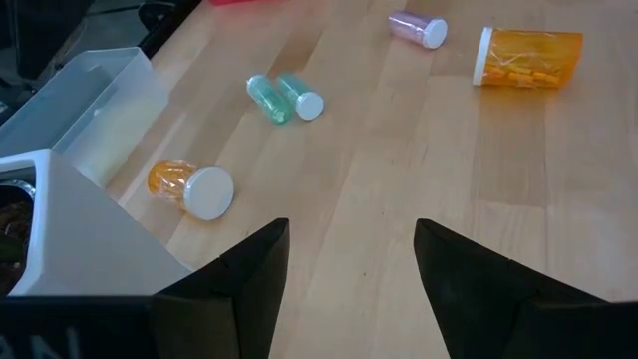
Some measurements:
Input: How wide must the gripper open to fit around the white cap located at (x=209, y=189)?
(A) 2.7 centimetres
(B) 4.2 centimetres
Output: B
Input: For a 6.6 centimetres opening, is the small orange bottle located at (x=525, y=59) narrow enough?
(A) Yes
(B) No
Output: A
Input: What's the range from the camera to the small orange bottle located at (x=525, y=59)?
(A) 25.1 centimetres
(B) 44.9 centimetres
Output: A
